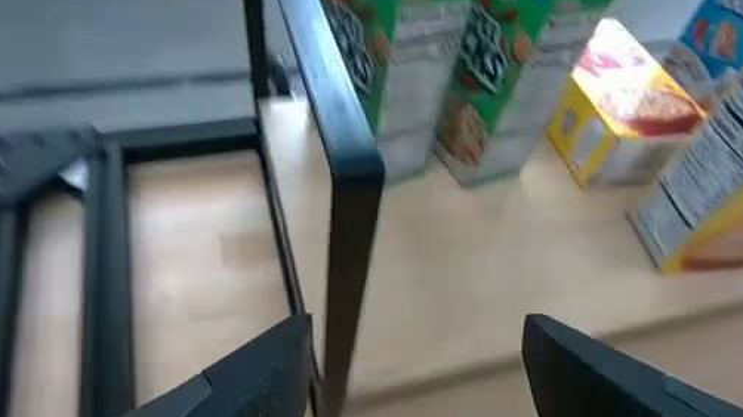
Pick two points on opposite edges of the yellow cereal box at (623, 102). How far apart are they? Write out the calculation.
Real size ≈ 8.6 cm
Endpoints: (566, 160), (659, 67)
Apparent size = √((659 − 566)² + (160 − 67)²) = 132 px
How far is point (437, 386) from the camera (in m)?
0.254
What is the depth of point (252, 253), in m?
0.290
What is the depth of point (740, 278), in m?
0.267
